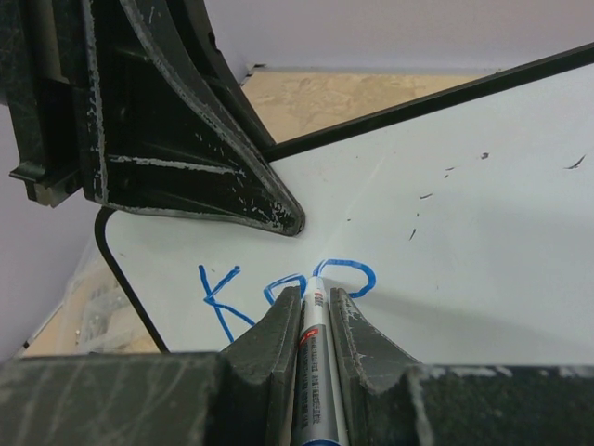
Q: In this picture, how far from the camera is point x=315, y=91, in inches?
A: ~26.9 in
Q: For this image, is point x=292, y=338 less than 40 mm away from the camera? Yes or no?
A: No
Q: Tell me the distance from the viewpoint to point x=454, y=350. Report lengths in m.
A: ~0.177 m
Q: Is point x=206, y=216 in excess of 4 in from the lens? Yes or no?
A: Yes
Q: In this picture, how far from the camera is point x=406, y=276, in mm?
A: ~171 mm
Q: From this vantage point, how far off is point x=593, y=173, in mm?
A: ~135 mm
